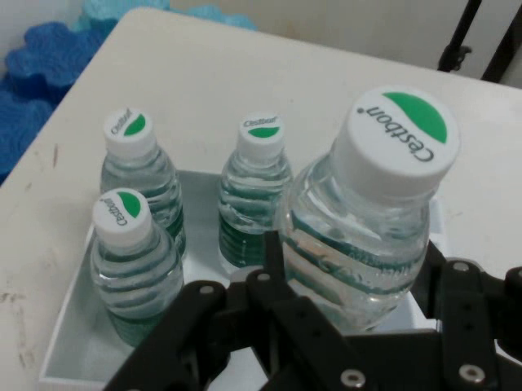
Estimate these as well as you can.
> Starting from the middle of the photo, should the arm slide right or left to avoid the tray at 86,353?
right
> If a tool sweeps the bottle at 136,272 leftward in the camera image, does the bottle at 136,272 get closer to the white cap at 395,147?
no
> To move the white cap at 395,147 to the centre of the picture, should it be slid right or left?
left
